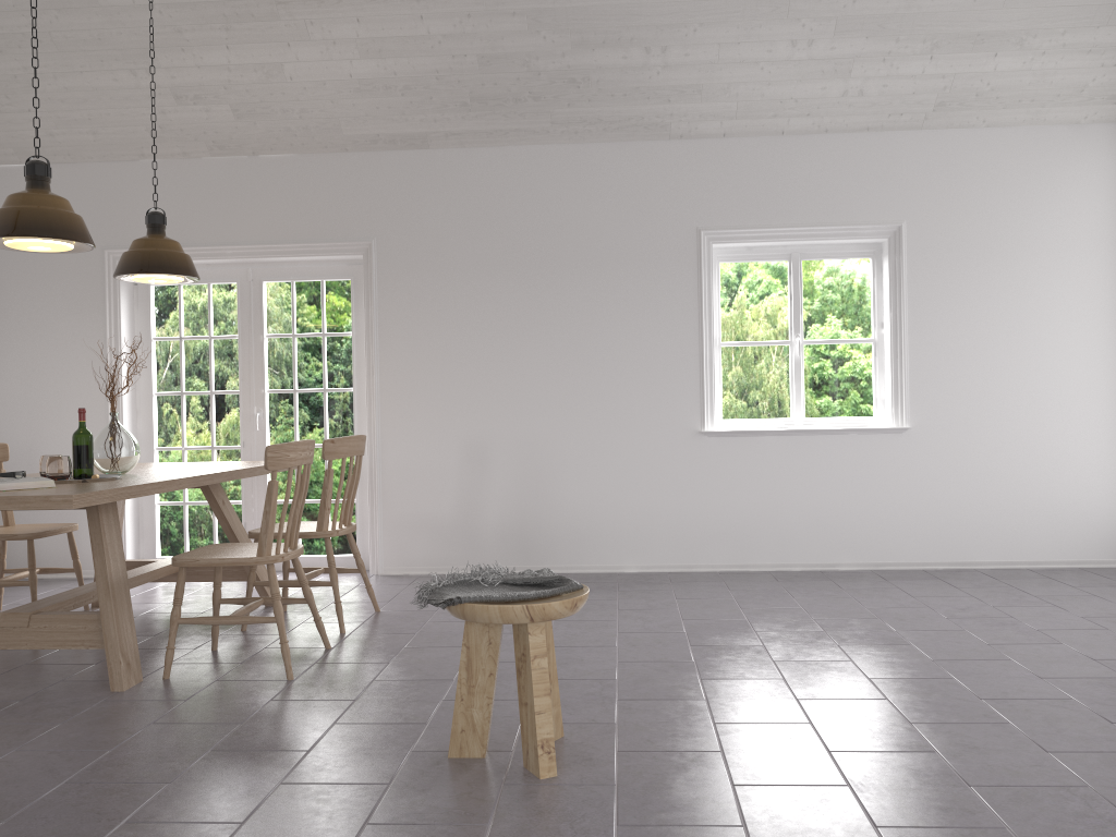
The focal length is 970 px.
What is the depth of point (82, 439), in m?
4.067
